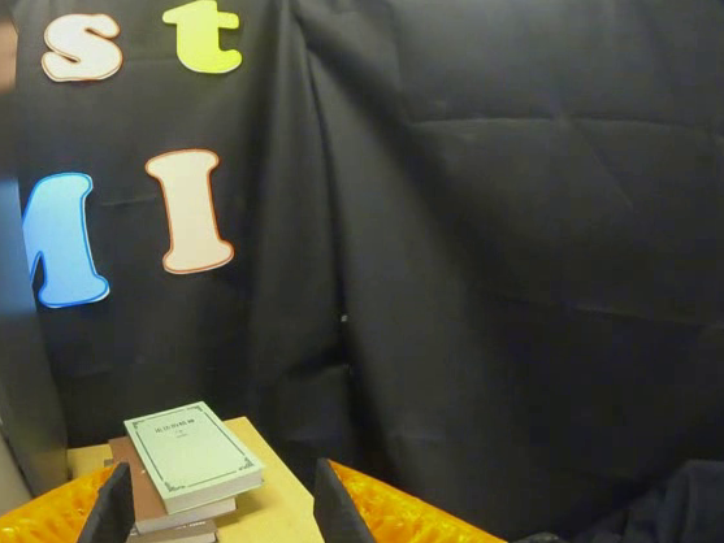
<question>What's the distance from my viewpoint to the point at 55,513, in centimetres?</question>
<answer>Around 7.3 cm</answer>
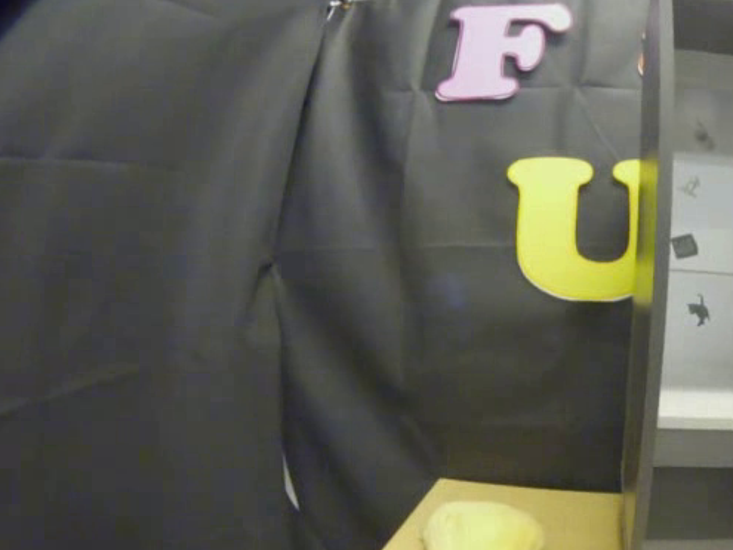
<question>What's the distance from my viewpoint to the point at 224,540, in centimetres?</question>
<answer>Around 80.9 cm</answer>
